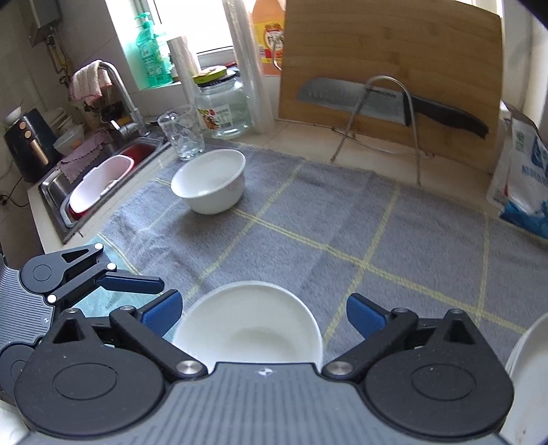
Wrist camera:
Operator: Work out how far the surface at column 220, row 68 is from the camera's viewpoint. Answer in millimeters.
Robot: Roughly 427 millimeters
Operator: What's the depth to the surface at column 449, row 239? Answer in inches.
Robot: Roughly 9.8 inches
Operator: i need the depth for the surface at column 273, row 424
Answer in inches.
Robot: Roughly 1.5 inches
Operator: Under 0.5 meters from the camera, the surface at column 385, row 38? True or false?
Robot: True
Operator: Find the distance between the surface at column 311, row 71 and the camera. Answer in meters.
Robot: Roughly 0.333 meters
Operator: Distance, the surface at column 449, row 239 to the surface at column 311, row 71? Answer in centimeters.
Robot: Roughly 31.3 centimeters
